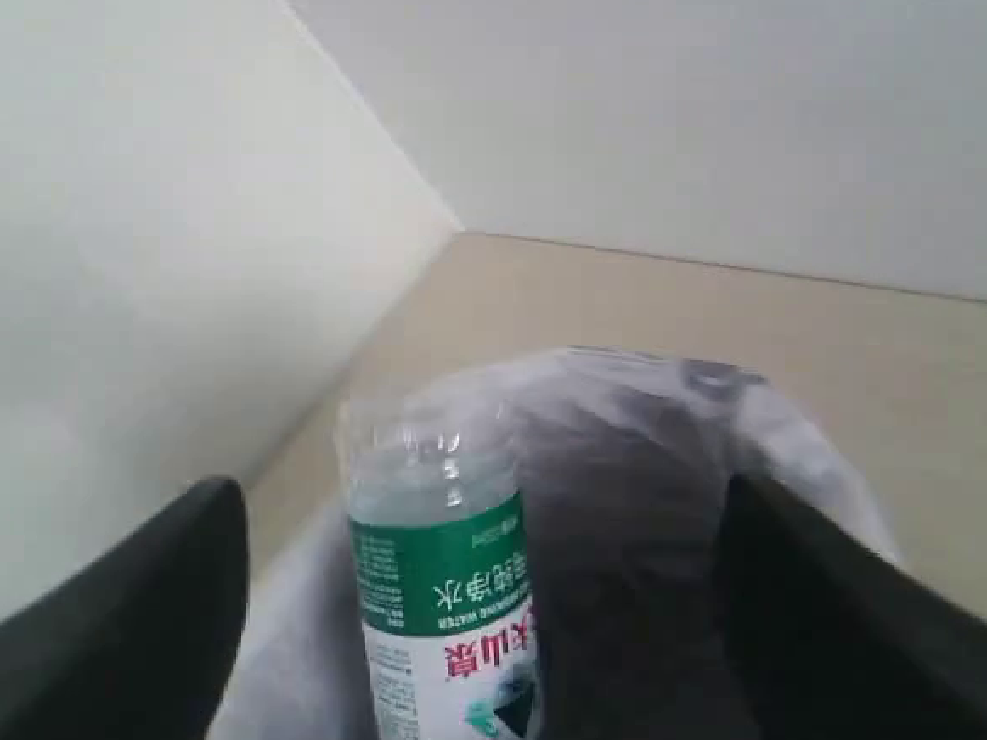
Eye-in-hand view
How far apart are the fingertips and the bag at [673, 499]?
24.5cm
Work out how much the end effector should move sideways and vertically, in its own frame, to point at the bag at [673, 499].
right by 8.2cm / down by 12.3cm
